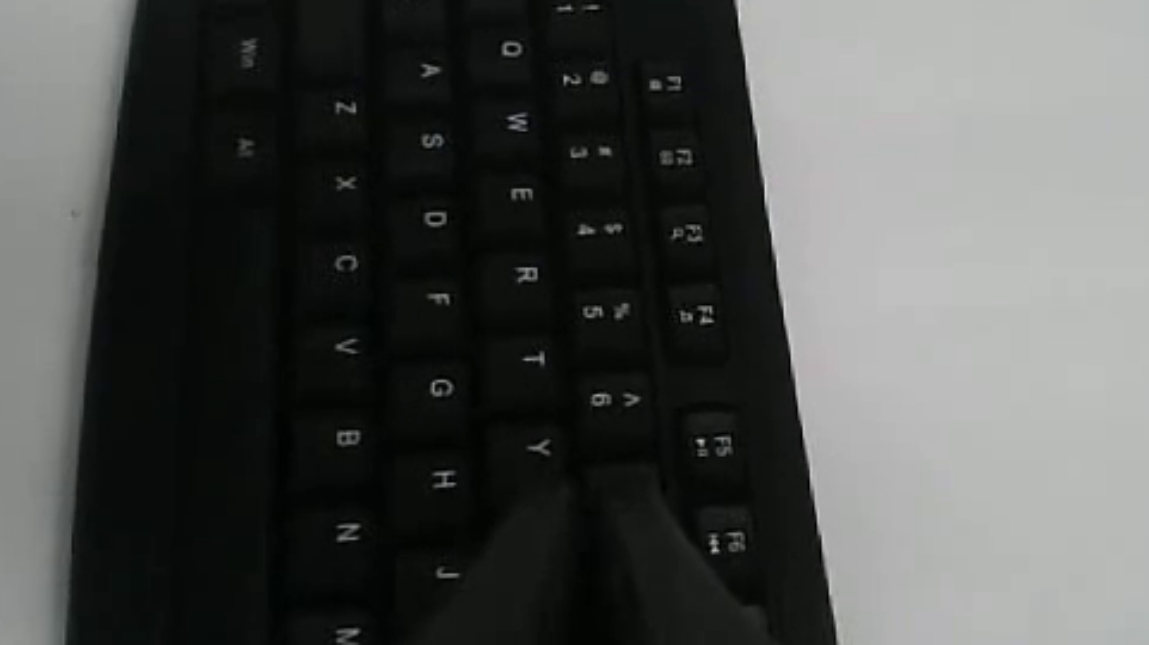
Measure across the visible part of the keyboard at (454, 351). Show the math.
Physical size ≈ 14.6 cm
Edges: (85, 409), (776, 301)
Apparent size = √((776 - 85)² + (409 - 301)²) = 699 px
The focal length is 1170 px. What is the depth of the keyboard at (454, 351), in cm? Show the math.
Depth = focal length × physical size / apparent size = 1170 × 14.6 / 699 = 24.4 cm
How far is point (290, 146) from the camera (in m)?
0.262
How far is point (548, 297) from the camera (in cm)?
24.9
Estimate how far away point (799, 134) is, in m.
0.294
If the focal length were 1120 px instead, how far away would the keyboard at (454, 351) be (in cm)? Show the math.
Depth = focal length × physical size / apparent size = 1120 × 14.6 / 699 = 23.4 cm
